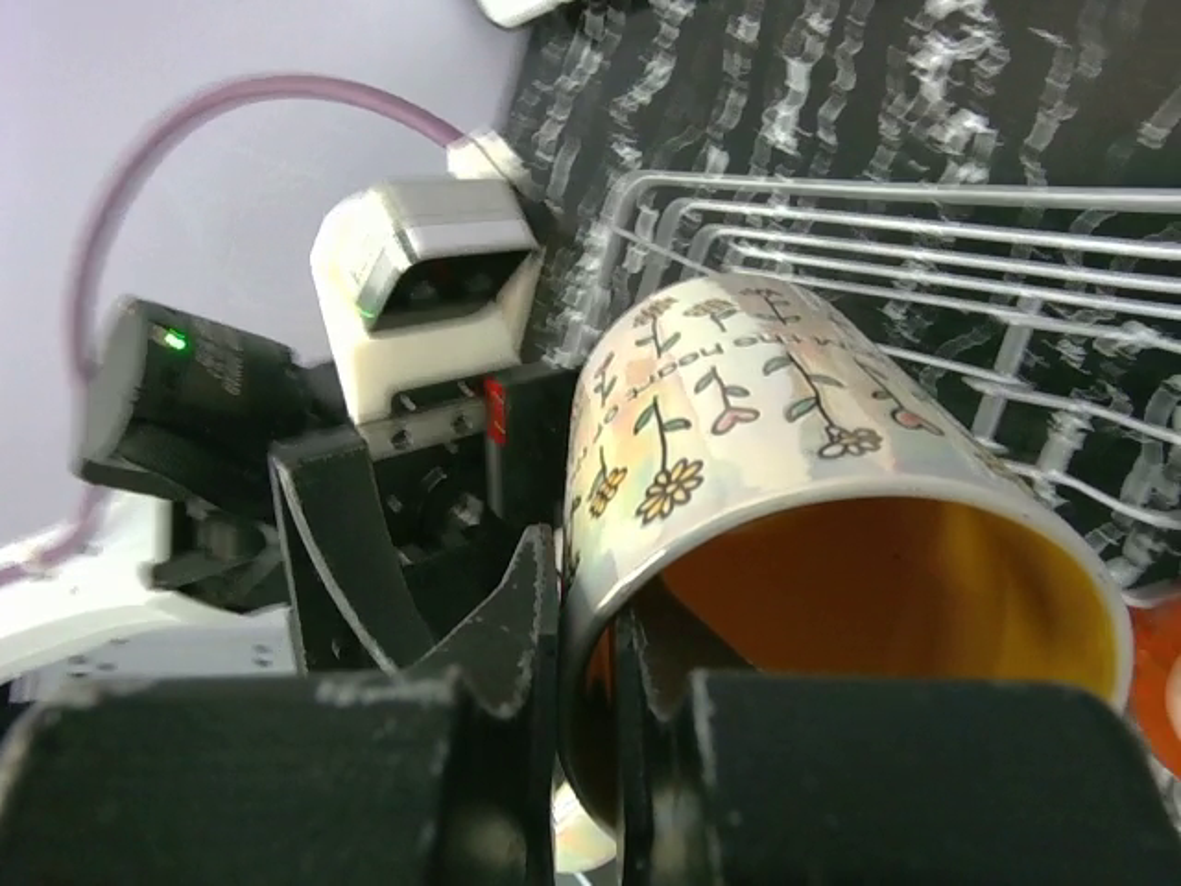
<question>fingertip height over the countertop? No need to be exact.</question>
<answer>Approx. 28 cm</answer>
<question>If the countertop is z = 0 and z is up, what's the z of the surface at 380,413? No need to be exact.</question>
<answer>Approx. 29 cm</answer>
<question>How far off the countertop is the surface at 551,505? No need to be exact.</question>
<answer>Approx. 23 cm</answer>
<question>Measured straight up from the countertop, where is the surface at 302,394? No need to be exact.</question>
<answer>Approx. 30 cm</answer>
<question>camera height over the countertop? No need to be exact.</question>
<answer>Approx. 38 cm</answer>
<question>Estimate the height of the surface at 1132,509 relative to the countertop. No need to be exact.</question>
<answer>Approx. 0 cm</answer>
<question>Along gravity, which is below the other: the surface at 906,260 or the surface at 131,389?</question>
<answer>The surface at 906,260</answer>
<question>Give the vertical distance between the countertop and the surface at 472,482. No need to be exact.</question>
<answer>Approx. 26 cm</answer>
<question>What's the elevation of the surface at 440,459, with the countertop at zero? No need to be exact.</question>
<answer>Approx. 27 cm</answer>
